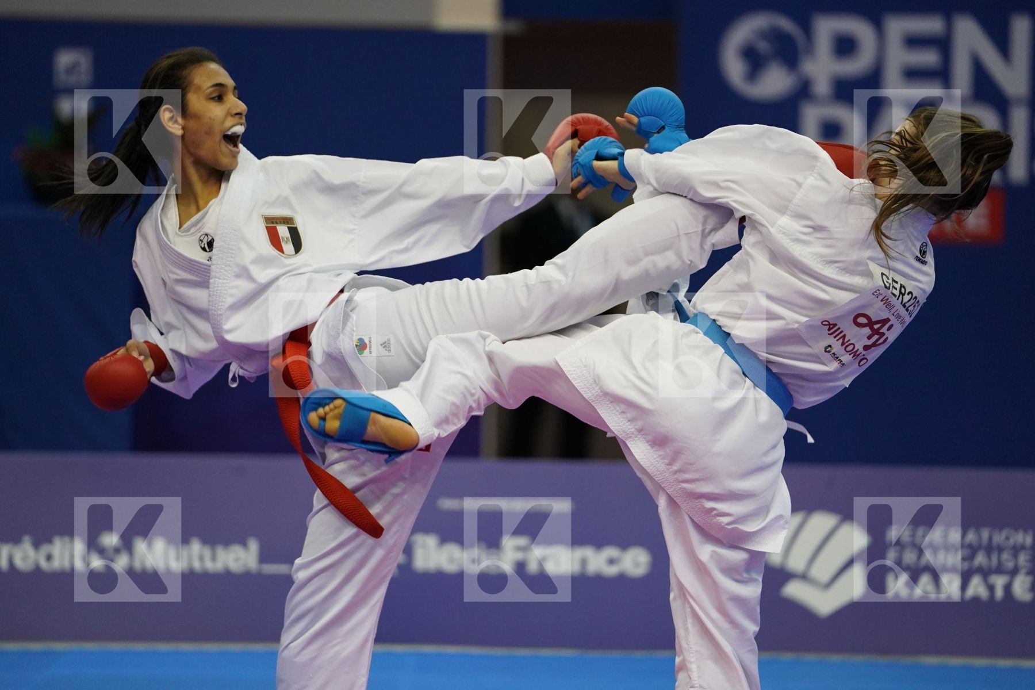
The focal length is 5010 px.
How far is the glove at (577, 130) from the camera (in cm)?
960.0
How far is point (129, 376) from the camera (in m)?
9.24
